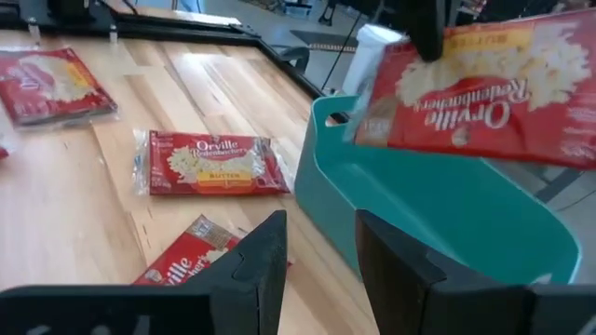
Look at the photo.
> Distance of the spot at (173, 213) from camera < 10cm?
No.
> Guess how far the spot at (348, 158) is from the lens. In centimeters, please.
45.3cm.
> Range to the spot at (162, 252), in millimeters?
276mm.
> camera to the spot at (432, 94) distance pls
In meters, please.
0.224m.
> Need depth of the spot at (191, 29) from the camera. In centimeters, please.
66.1cm.
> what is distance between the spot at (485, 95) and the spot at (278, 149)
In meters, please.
0.296m.
